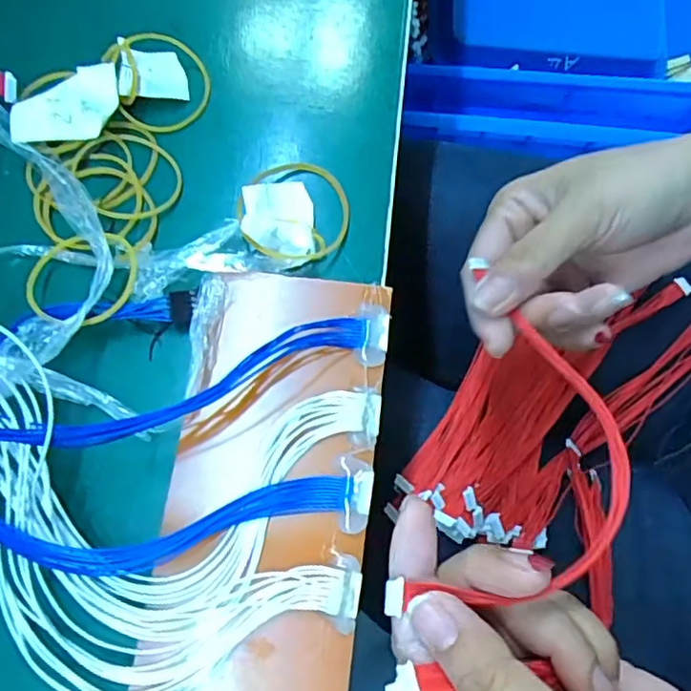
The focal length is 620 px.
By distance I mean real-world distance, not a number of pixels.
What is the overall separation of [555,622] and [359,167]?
19.9 centimetres

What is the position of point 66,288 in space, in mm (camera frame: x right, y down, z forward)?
(-117, -24, 258)

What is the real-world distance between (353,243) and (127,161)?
4.21 inches

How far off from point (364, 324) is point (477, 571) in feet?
0.319

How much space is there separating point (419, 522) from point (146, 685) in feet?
0.345

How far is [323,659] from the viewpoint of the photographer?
0.210 m

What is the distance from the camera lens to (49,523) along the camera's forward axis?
0.212 metres

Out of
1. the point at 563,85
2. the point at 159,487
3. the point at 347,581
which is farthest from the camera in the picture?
the point at 563,85

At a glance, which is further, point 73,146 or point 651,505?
point 651,505

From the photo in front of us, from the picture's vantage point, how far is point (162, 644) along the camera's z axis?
20.9 cm

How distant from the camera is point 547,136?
0.631 m

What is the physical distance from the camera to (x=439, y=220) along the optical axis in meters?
0.414

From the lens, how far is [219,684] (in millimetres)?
207

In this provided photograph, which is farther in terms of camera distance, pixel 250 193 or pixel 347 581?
pixel 250 193

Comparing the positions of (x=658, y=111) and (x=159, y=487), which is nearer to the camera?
(x=159, y=487)

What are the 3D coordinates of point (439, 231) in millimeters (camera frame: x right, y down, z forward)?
(63, -77, 415)

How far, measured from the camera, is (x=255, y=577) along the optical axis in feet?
0.699

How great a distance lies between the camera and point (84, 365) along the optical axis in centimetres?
24.5

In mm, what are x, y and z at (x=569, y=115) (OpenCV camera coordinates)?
(264, -272, 728)

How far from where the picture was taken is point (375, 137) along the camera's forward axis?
0.282 m

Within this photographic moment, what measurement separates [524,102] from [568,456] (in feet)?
1.659

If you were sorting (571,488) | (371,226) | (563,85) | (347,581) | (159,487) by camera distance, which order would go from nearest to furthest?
(347,581) → (159,487) → (371,226) → (571,488) → (563,85)

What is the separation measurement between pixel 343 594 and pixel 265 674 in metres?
0.037
